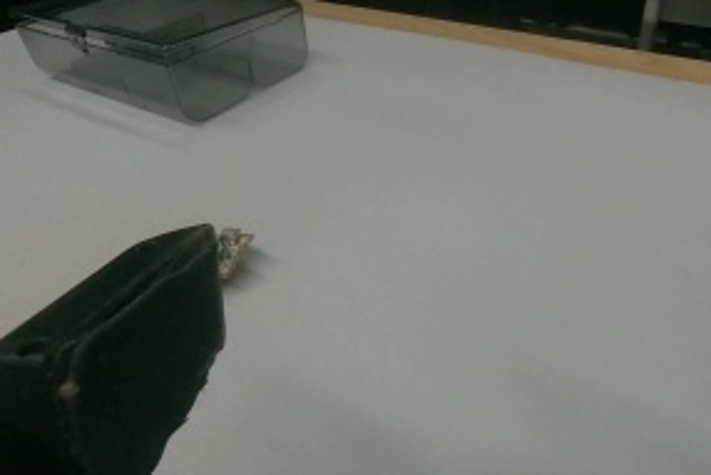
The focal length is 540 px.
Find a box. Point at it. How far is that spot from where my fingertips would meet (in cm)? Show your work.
Where the fingertips would meet: pixel (471, 247), depth ≈ 11.2 cm
Box: pixel (172, 48), depth ≈ 32.4 cm
Ahead = object depth - fingertip depth = 32.4 - 11.2 = 21.2 cm
Right of the fingertips ≈ -16.3 cm
Down from the fingertips ≈ -10.7 cm
Total distance = √(ahead² + right² + down²) = √(21.2² + (-16.3)² + (-10.7)²) = 28.8 cm
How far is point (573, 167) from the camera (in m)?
0.305
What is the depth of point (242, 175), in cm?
30.8
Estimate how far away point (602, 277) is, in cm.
23.6
